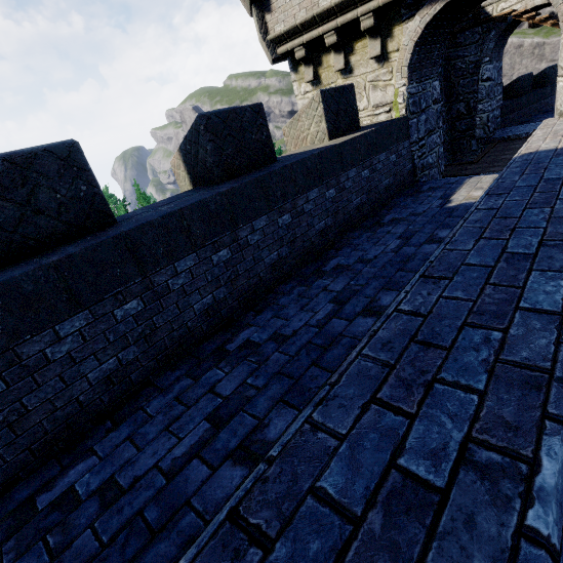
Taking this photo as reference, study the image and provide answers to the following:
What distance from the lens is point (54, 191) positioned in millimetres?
3492

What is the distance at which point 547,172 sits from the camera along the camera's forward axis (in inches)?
142

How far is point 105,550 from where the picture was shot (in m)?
2.31

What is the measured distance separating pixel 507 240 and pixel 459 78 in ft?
48.1

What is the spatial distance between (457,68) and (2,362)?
17004 mm

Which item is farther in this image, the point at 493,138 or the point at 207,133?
the point at 493,138

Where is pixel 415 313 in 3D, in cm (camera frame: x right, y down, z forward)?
(83, 19, 200)

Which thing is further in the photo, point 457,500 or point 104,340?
point 104,340

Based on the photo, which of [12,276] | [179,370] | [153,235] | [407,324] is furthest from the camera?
[179,370]

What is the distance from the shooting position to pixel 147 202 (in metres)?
42.1

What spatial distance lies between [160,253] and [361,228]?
420cm

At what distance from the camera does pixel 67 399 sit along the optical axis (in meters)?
3.27

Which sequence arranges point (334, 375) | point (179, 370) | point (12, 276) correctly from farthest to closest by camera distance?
point (179, 370), point (12, 276), point (334, 375)

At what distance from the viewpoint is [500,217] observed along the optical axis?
288 centimetres

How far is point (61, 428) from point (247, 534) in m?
2.96

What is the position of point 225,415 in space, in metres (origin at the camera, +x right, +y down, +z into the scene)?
(-0.52, 1.26, 3.13)

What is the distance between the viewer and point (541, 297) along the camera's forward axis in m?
1.82

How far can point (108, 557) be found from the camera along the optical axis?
226 cm

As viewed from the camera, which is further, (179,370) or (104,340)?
(179,370)

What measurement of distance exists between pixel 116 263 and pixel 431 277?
299 centimetres

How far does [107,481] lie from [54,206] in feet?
8.97

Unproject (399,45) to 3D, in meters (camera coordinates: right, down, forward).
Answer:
(2.73, -5.44, 7.36)

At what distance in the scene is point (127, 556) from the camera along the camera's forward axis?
2237 mm
